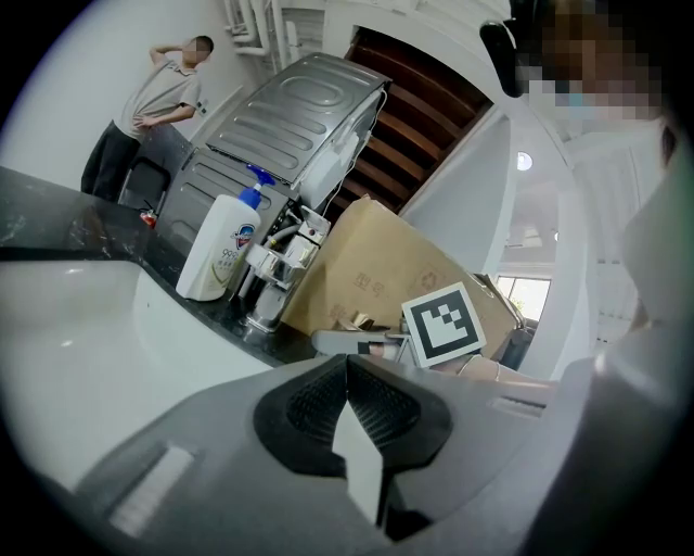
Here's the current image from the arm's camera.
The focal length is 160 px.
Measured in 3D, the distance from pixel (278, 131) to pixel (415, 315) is 777 millimeters.
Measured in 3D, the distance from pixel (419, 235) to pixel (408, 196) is 1767 millimeters.
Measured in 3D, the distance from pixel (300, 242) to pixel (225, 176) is 578 millimeters.
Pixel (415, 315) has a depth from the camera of 152 millimeters.
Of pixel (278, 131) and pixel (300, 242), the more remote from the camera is pixel (278, 131).
